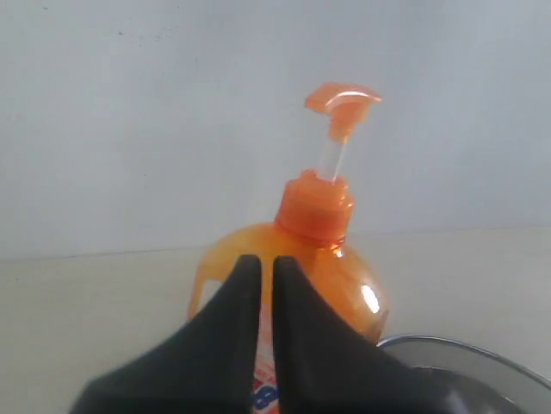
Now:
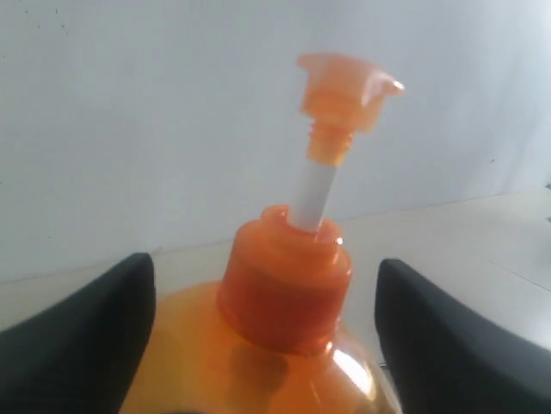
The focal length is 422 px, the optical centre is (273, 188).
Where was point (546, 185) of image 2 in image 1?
out of view
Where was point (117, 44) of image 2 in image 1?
[233, 78]
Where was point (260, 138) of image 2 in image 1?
[348, 153]
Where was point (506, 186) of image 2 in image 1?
out of view
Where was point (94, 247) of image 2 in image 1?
[208, 236]
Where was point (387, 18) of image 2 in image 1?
[477, 43]
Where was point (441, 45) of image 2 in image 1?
[540, 65]
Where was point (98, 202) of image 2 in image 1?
[213, 199]
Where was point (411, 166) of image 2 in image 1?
[510, 186]
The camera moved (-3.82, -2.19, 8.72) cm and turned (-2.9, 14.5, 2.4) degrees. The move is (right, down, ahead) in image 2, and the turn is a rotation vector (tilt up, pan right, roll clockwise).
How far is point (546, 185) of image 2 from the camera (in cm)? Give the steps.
Match in image 1: out of view, so can't triangulate
Depth by eye ≈ 154.8 cm
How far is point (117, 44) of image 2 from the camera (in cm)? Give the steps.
Match in image 1: (233, 78)
Lens distortion: small
Corrected for the turn = (233, 78) rotated by (2.9, -14.5, -2.4) degrees = (113, 52)
Parallax in y = 52 - 44 = 8 px, too small to triangulate
Depth by eye ≈ 41.8 cm
